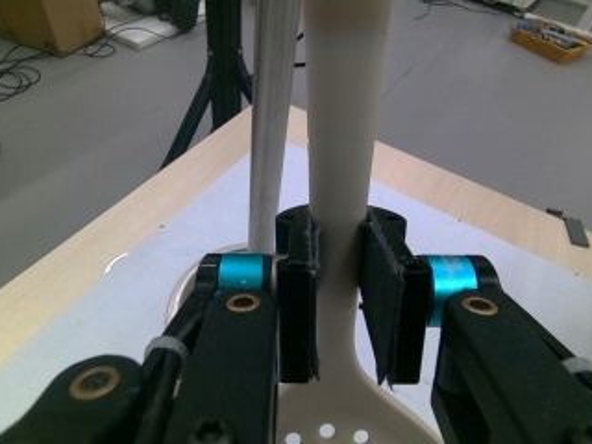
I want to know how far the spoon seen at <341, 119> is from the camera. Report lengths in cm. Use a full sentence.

In this image, the depth of the spoon seen at <341, 119> is roughly 8.7 cm.

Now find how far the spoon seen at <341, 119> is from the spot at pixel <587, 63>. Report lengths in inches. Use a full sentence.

The direct distance between the spot at pixel <587, 63> and the spoon seen at <341, 119> works out to 116.9 in.

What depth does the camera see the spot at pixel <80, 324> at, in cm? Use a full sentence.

The distance between the lens and the spot at pixel <80, 324> is 32.5 cm.

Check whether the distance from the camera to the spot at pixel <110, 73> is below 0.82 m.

No

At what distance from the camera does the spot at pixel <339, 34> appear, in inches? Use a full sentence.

The camera sees the spot at pixel <339, 34> at a depth of 3.1 in.

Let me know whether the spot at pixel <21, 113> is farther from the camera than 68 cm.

Yes

